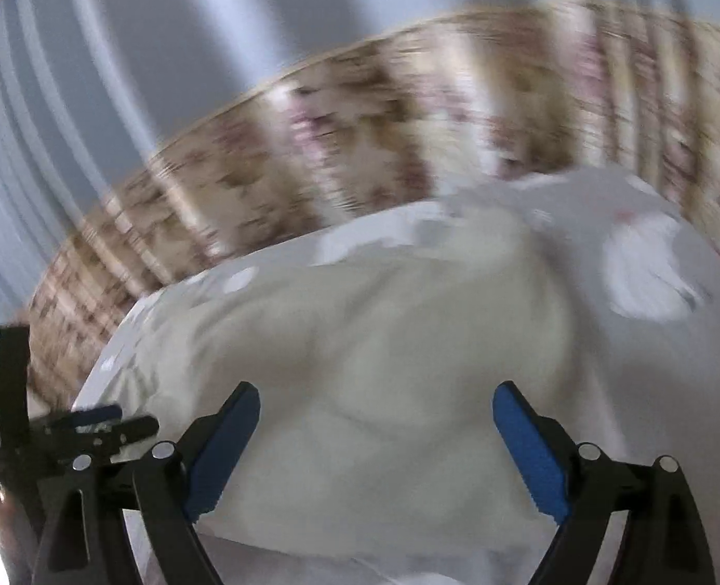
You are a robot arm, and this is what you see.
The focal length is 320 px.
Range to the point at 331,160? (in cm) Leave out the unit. 46.7
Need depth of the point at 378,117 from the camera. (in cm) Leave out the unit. 46.3
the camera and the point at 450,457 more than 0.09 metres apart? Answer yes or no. Yes
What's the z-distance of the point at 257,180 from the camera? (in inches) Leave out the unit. 21.7
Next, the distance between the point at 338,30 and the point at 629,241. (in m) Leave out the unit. 0.466
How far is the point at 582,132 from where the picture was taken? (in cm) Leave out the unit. 35.4
